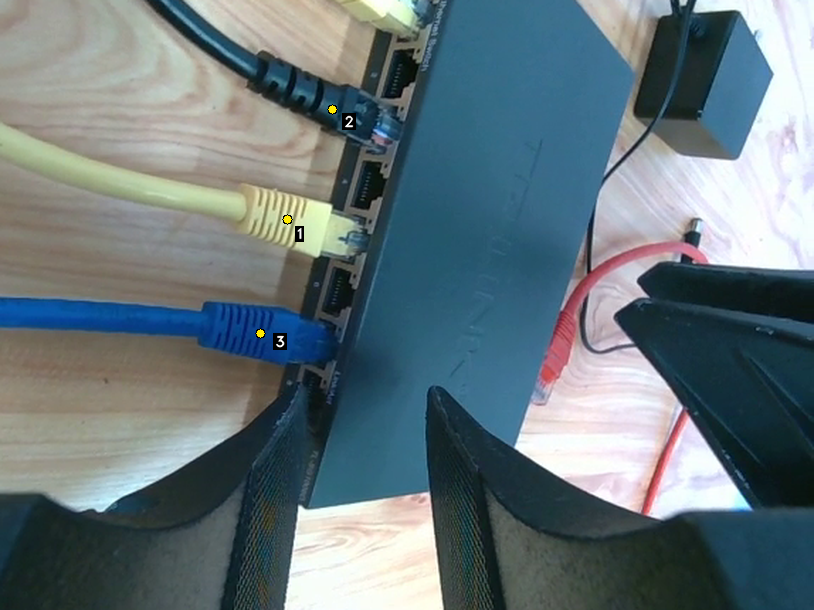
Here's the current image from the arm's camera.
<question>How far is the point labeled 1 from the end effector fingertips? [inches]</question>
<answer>2 inches.</answer>
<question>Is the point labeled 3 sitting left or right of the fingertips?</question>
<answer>Left.</answer>
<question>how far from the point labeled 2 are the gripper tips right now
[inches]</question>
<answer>3 inches.</answer>
